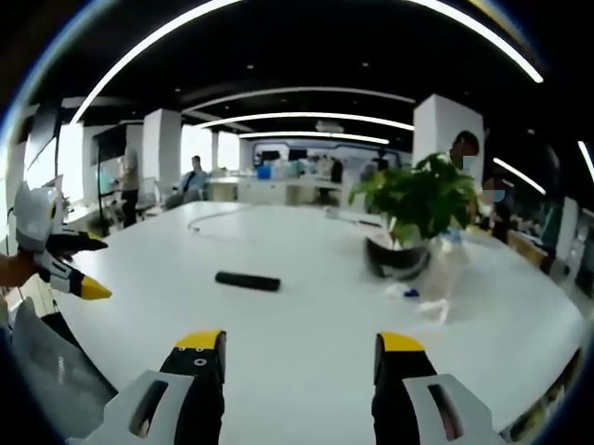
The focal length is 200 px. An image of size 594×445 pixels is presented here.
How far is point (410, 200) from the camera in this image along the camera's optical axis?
40.9cm

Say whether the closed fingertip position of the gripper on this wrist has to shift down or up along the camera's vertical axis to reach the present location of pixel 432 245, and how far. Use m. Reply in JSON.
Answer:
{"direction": "up", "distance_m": 0.044}

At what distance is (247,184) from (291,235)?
2.386 metres

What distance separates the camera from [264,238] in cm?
66.5

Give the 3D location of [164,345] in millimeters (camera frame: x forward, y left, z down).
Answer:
(222, 207, 163)

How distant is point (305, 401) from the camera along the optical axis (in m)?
0.175

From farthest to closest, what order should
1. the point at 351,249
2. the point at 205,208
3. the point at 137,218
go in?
the point at 137,218 → the point at 205,208 → the point at 351,249

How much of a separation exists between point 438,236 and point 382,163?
11.003 feet

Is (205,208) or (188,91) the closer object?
(205,208)

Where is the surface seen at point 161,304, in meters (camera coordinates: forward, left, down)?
(0.307, 0.269, 0.127)

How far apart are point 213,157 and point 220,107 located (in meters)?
1.469

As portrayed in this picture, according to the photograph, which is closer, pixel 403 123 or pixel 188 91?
pixel 188 91

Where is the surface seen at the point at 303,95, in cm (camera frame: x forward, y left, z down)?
(327.7, -10.6, -304.2)

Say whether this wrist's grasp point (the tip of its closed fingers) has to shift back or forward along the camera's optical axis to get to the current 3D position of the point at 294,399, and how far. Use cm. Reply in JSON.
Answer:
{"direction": "forward", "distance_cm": 5.1}

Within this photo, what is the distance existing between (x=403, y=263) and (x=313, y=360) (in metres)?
0.326

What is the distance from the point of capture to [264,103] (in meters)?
3.719

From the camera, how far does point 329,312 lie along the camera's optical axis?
0.335 metres

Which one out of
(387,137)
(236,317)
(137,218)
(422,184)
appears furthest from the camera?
(387,137)

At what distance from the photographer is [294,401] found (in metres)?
0.175

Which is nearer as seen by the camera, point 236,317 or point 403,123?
point 236,317

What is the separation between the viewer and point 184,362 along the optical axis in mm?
66

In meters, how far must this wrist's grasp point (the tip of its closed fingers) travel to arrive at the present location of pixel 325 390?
0.147

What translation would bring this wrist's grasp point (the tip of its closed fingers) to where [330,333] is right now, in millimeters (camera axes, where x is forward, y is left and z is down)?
(160, -41, 93)

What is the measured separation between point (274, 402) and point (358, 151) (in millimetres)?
5196

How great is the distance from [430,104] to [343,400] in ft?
11.199

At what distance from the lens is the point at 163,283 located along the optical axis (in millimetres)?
373

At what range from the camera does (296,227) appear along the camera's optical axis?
0.791 m
